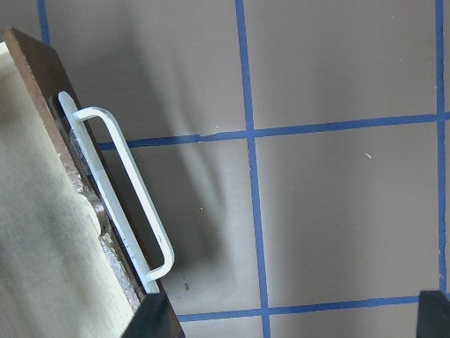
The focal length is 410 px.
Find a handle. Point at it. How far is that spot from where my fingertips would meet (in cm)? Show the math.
Where the fingertips would meet: pixel (292, 300), depth ≈ 15.9 cm
Handle: pixel (77, 117), depth ≈ 36.5 cm
Ahead = object depth − fingertip depth = 36.5 − 15.9 = 20.6 cm
Right of the fingertips ≈ -17.5 cm
Down from the fingertips ≈ -11.2 cm
Distance = √(ahead² + right² + down²) = √(20.6² + (-17.5)² + (-11.2)²) = 29.3 cm
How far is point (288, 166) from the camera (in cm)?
52.2
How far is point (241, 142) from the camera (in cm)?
51.7
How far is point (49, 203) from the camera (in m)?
0.445
